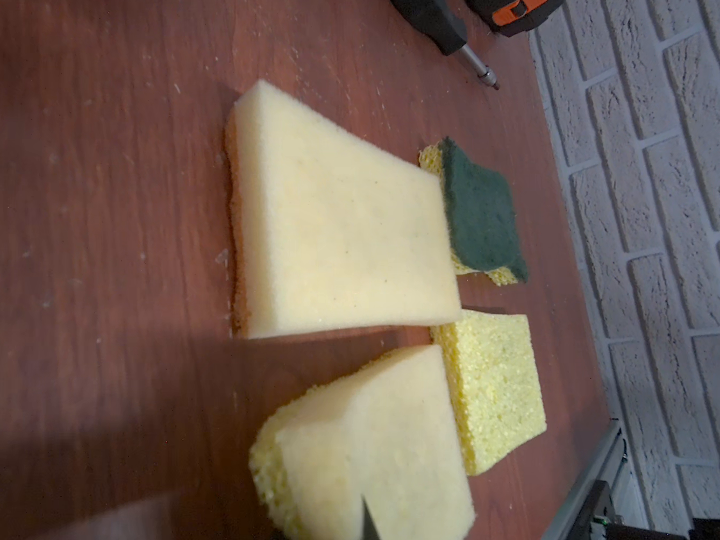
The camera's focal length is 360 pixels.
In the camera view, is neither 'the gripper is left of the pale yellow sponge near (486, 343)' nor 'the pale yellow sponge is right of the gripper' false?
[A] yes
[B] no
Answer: A
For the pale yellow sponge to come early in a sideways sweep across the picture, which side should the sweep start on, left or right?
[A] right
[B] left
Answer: A
